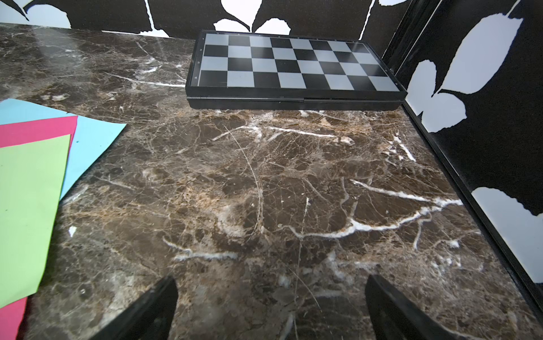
The gripper needs to line up with the light blue paper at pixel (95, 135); what side-to-side move does that take?
A. 18.5 cm to the left
B. 18.5 cm to the right

A.

To have my jaws aim straight at the light blue paper, which way in my camera view: up or down?
A. up
B. down

A.

Would a 20 cm advance of the TCP along its approach vector fall short of the light blue paper?
A. Yes
B. No

B.

